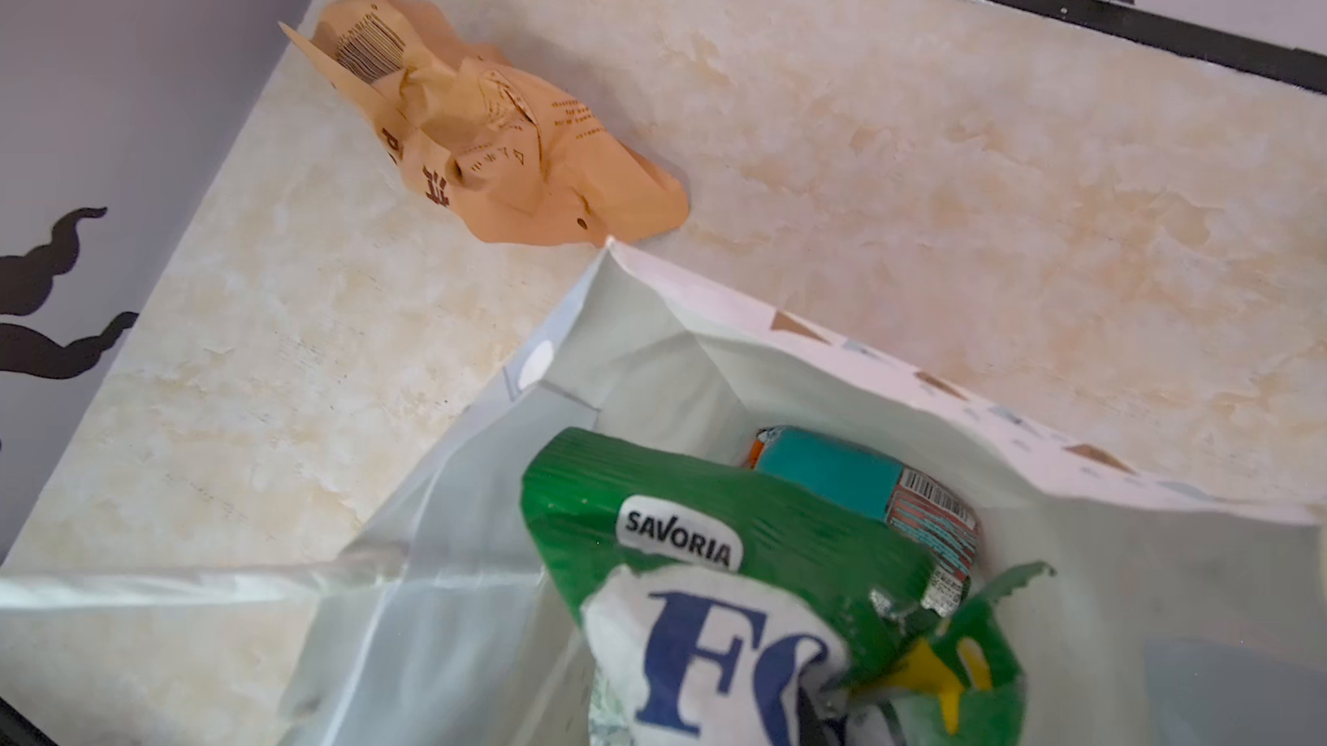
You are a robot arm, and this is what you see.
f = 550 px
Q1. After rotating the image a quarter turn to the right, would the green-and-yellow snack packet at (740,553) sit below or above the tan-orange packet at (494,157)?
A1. Below.

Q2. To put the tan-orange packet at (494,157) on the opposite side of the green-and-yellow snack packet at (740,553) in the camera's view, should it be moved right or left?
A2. Right.

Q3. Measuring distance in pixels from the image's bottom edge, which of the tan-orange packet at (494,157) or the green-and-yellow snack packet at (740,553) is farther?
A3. The tan-orange packet.

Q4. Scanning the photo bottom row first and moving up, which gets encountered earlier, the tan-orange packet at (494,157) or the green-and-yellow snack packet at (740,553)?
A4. The green-and-yellow snack packet.

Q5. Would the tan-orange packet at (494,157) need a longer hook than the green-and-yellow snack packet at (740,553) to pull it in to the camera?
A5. Yes.

